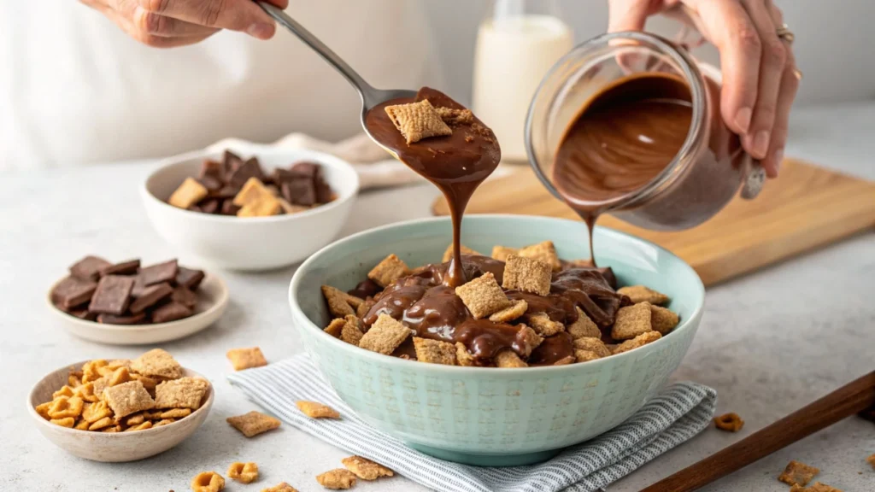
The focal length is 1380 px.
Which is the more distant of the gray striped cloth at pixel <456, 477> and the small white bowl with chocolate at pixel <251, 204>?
The small white bowl with chocolate

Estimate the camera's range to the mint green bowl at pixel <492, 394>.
About 57.0 centimetres

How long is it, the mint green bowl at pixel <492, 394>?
About 16.3 centimetres

